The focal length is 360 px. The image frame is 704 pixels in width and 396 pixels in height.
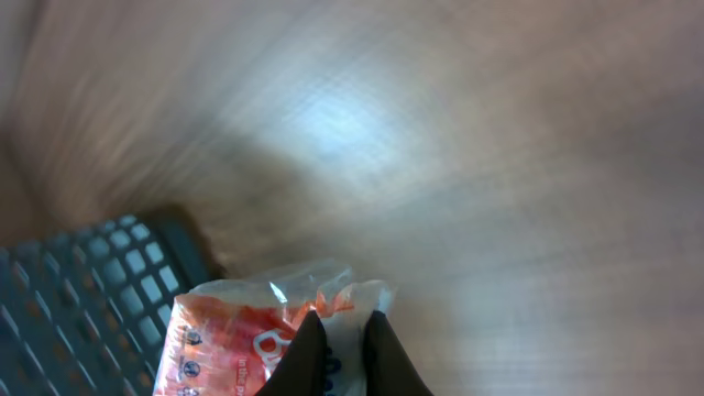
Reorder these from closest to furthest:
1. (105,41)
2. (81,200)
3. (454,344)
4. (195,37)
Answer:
1. (454,344)
2. (195,37)
3. (105,41)
4. (81,200)

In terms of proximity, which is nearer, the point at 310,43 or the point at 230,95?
the point at 310,43

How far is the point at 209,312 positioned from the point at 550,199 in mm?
210

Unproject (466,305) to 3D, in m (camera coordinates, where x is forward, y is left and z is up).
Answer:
(0.278, -0.092, -0.085)

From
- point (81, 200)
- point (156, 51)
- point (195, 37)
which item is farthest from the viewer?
point (81, 200)

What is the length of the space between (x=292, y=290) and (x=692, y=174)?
21.7 centimetres

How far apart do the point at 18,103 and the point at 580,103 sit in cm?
75.9

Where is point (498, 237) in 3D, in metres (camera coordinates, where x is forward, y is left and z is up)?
(0.248, -0.105, -0.028)

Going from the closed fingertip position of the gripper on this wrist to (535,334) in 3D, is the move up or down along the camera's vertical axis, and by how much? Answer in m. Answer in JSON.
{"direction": "down", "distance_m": 0.066}

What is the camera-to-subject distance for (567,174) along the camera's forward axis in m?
0.215

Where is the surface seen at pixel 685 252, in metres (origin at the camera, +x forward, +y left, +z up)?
(0.198, -0.188, -0.031)

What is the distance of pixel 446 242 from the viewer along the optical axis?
0.884ft

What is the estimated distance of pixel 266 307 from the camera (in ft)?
0.324

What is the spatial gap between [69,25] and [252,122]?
30.0cm

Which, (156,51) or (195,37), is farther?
(156,51)

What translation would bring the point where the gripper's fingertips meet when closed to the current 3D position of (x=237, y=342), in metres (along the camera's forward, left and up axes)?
(0.000, 0.030, -0.004)

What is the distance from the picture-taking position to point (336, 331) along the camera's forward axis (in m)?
0.084

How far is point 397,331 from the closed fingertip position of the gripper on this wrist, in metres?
0.247

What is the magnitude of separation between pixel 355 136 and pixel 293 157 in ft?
0.224

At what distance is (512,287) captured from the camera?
0.255m

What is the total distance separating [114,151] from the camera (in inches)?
18.35

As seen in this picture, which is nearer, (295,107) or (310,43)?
(310,43)

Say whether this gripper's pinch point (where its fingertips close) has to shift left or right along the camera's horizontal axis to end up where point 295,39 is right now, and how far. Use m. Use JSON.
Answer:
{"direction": "left", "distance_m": 0.042}

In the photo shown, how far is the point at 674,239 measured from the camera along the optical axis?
7.81 inches

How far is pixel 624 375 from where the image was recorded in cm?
23.5

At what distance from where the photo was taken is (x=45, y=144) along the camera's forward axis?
1.842 ft

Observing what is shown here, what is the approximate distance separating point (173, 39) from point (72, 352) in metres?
0.300
